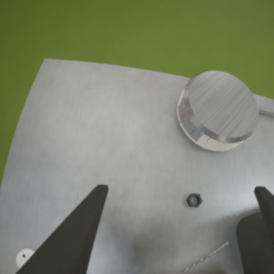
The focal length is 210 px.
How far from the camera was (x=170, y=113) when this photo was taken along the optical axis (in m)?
0.225

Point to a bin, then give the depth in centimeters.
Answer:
[261,248], 13.9 centimeters

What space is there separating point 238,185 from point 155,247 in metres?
0.106

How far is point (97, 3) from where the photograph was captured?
116.3 centimetres

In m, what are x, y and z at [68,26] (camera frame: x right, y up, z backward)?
(-0.406, 0.626, -1.072)

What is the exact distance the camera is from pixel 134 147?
0.209 m

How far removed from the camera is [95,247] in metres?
0.173

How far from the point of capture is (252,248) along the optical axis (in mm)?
152

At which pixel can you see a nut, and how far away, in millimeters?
[197, 197], 190 millimeters

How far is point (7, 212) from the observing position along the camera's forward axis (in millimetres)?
178

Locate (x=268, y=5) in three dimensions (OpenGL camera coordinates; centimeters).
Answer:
(112.1, 120.7, -138.4)

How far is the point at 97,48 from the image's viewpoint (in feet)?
3.333

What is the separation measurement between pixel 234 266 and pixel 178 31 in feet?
3.925

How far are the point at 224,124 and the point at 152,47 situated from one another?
0.964m

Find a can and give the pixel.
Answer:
[217,111]

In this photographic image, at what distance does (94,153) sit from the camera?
0.205 metres

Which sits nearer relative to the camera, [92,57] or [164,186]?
[164,186]

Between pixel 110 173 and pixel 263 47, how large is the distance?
1.406 meters
